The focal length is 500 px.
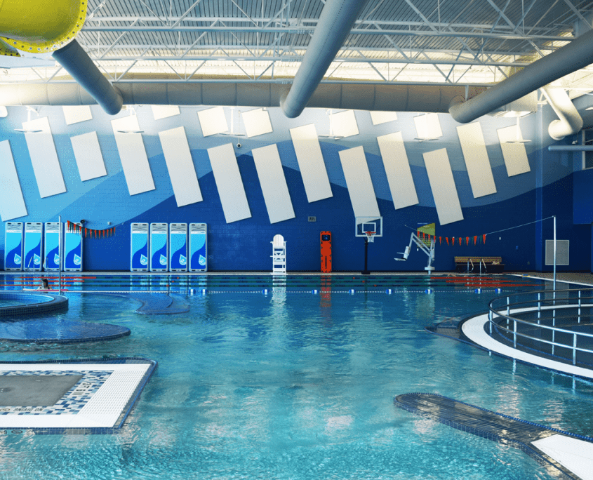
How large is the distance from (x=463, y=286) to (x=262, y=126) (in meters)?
8.65

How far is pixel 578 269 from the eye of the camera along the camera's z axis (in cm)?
1862

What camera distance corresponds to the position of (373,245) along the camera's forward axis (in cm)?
1791

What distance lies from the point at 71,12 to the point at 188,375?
359 cm

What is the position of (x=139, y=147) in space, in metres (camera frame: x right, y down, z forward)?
(-5.41, -3.20, 17.06)

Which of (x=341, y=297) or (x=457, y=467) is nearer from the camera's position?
(x=457, y=467)

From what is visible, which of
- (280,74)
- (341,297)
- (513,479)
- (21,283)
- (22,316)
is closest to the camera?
(513,479)

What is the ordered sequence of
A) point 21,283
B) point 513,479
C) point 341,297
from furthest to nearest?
point 21,283, point 341,297, point 513,479

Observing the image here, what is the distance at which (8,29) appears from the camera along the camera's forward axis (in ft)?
6.47

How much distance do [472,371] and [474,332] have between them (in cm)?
212

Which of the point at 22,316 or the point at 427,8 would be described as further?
the point at 427,8

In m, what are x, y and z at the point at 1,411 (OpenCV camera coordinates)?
(-2.23, 1.30, 3.74)

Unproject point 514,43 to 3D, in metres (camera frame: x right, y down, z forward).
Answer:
(6.13, -5.53, 13.92)

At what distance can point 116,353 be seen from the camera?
5.77 m

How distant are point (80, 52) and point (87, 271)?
957 cm

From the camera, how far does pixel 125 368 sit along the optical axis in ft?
16.5

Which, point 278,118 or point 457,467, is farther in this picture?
point 278,118

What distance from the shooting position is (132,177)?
1705 centimetres

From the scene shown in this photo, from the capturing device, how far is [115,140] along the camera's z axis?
671 inches

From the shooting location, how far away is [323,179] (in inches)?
693

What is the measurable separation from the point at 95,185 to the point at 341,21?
12.3 metres

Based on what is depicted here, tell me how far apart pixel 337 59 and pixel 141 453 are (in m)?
11.0

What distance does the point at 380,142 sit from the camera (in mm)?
17812
